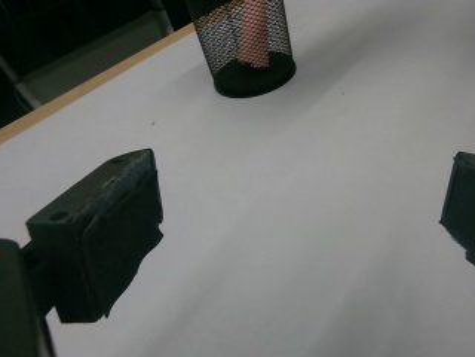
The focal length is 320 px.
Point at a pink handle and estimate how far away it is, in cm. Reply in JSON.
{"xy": [256, 34], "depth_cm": 27.2}
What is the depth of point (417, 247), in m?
0.159
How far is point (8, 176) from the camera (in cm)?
28.4
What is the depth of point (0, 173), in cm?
28.9
